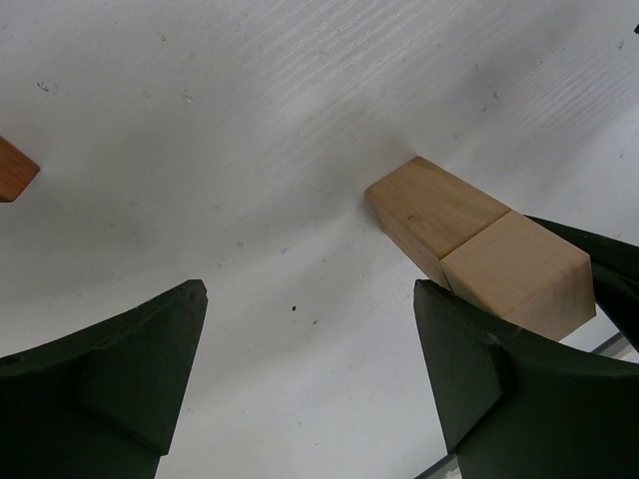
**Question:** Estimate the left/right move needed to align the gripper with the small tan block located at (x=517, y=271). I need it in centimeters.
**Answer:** right: 6.0 centimeters

